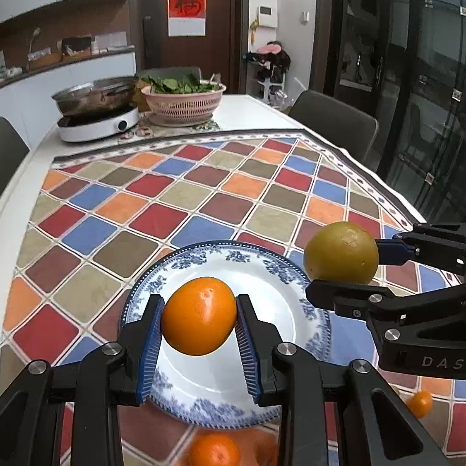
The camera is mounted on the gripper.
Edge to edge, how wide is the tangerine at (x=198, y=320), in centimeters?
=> approx. 3.0 cm
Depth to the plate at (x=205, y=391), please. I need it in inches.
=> approx. 7.7 in
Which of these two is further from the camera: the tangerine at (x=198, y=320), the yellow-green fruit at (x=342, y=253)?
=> the yellow-green fruit
